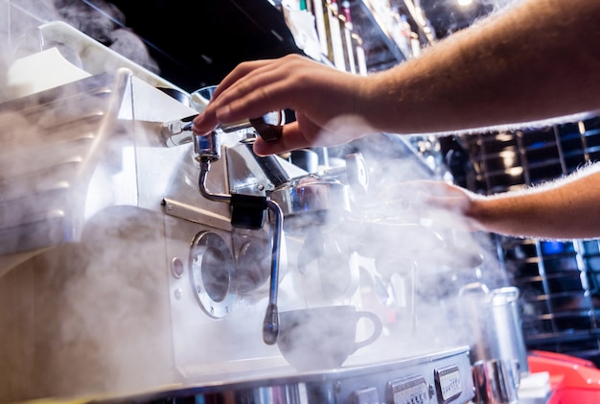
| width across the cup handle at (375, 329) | 2.9 cm |
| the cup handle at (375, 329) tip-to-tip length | 4.6 cm |
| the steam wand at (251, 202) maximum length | 22.8 cm |
